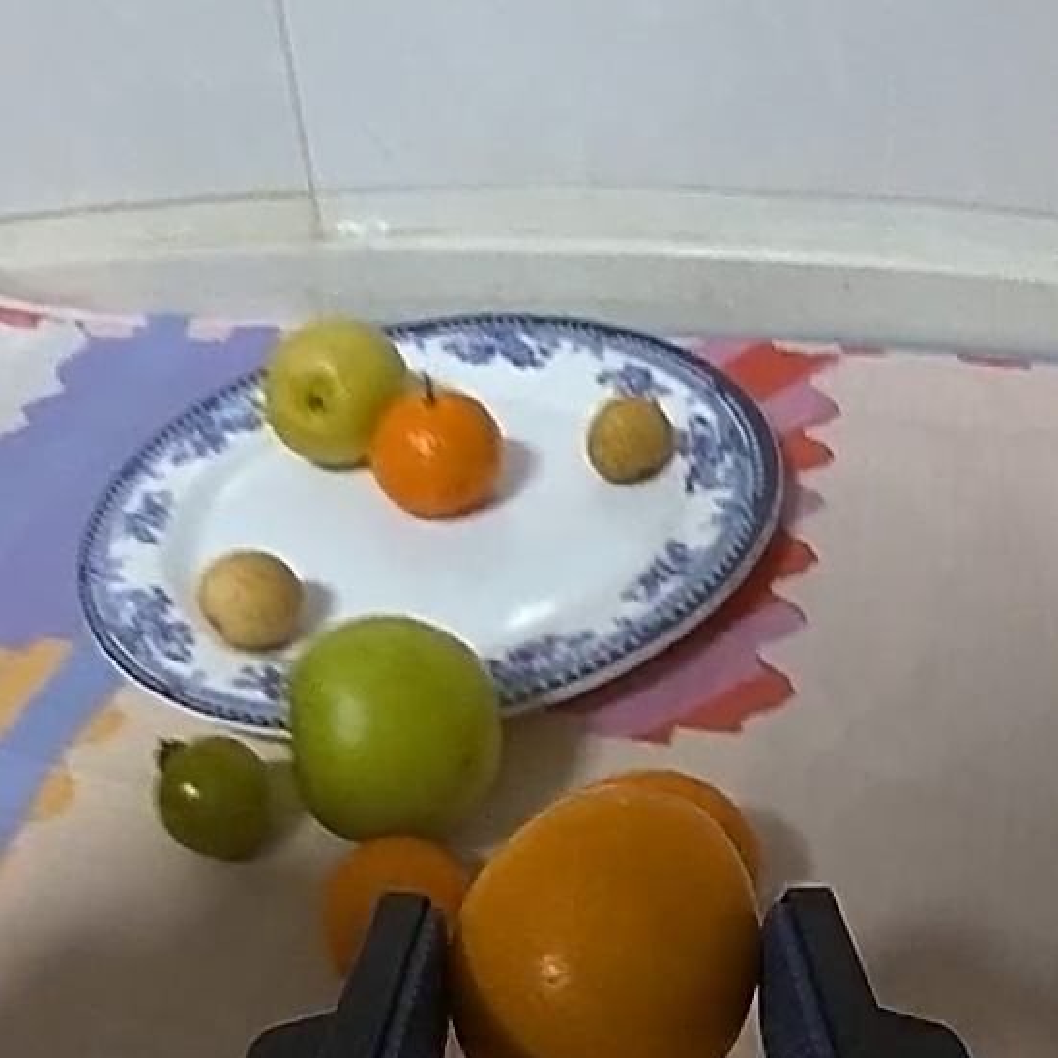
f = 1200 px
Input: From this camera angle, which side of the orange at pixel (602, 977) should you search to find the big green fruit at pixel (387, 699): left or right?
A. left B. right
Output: A
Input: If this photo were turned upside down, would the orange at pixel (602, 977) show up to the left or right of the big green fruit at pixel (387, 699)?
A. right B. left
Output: B
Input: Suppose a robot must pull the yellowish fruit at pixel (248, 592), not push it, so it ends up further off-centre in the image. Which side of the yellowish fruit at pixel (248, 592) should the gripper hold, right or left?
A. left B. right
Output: A
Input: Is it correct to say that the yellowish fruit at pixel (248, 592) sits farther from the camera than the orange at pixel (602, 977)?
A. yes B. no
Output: A
